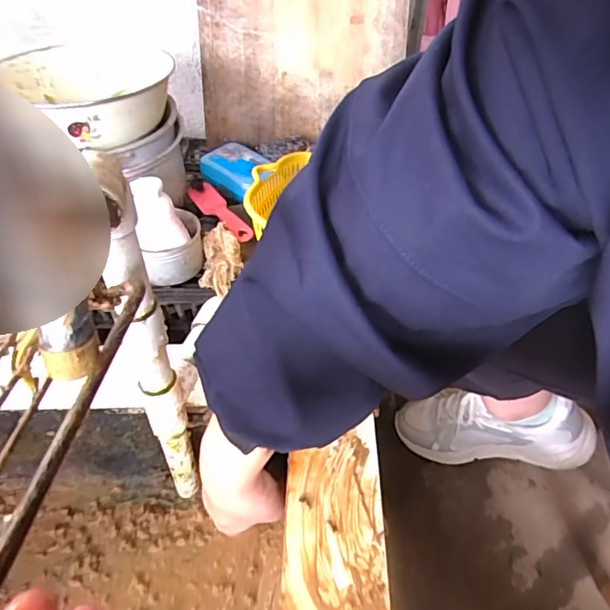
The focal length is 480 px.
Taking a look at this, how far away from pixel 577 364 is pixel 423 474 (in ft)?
1.388

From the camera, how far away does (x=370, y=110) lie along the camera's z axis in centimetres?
21.6

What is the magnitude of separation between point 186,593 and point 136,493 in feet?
0.391

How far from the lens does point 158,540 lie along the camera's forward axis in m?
0.544

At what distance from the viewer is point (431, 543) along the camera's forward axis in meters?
0.648

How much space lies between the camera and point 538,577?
2.003ft

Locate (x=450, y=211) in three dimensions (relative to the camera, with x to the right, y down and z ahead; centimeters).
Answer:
(5.9, -3.9, 18.7)

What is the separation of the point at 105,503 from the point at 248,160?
452 millimetres

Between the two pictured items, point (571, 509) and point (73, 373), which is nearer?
point (73, 373)

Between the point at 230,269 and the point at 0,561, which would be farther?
the point at 230,269

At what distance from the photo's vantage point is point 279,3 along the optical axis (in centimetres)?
63.2

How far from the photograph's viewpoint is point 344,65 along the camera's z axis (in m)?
0.668

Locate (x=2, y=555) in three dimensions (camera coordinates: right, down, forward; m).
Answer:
(-0.095, 0.078, 0.177)

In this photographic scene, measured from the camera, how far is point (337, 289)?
242mm

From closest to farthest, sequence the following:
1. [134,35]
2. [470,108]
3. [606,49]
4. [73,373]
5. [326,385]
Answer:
1. [606,49]
2. [470,108]
3. [73,373]
4. [326,385]
5. [134,35]

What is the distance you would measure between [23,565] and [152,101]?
49.3cm

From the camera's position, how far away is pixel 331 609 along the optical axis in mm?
373

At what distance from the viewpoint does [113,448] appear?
53.6 centimetres

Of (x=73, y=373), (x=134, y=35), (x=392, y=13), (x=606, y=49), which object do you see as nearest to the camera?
(x=606, y=49)

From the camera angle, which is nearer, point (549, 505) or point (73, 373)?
point (73, 373)

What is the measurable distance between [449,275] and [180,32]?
996 millimetres

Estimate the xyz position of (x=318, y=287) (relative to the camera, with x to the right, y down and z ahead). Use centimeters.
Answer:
(0.7, -1.0, 24.5)

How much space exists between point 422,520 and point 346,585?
32.5 centimetres
